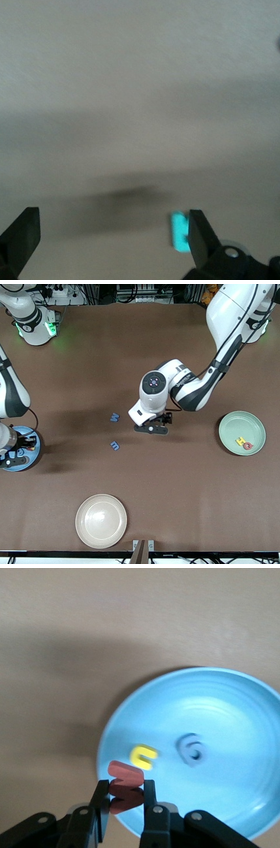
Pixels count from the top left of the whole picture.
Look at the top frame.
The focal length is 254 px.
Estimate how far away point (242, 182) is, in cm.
20.6
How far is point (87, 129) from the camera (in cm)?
20.0
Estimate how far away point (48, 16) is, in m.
0.186
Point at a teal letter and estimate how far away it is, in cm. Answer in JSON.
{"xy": [179, 230], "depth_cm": 20.6}
